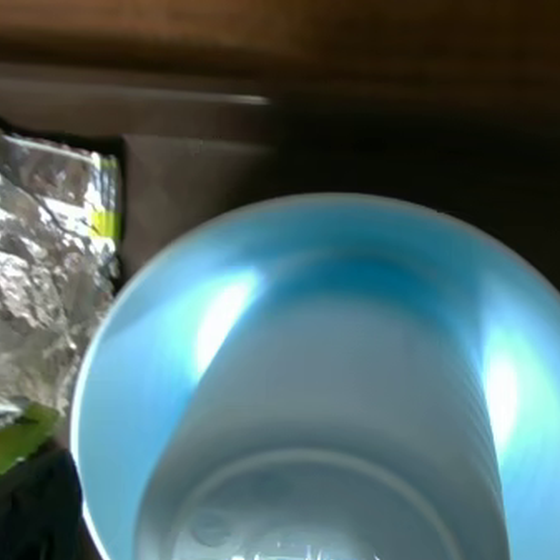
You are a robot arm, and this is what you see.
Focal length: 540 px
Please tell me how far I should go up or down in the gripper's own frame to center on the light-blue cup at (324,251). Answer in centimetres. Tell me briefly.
The gripper should go 3.4 cm up.
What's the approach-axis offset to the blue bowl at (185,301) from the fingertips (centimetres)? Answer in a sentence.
Looking down the gripper's axis, the fingertips are behind the blue bowl at (185,301) by 3.3 cm.
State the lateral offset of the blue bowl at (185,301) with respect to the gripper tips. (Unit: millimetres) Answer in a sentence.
The left-right offset of the blue bowl at (185,301) with respect to the end effector is 30 mm left.
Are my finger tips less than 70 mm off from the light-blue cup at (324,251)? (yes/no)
Yes.
